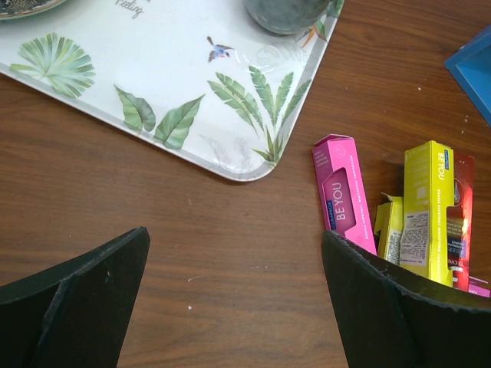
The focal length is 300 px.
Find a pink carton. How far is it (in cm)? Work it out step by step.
Position in the image: (340, 183)
Endpoints: (321, 201), (364, 192)
Apparent size = sqrt((364 - 321)**2 + (201 - 192)**2) = 44 px
Real size ~ 4.6 cm
Distance = focal length * real size / apparent size = 300 * 4.6 / 44 = 31.4 cm
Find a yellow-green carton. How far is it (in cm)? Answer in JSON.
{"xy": [428, 162], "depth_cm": 30.0}
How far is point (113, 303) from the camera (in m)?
0.11
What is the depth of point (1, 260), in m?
0.26
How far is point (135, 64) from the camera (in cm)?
30.6
